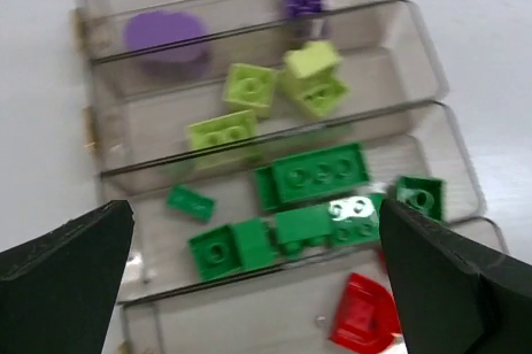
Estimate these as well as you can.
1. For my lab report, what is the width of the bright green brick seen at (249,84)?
Approximately 36 mm.
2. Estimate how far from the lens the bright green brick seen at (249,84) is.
Approximately 336 mm.
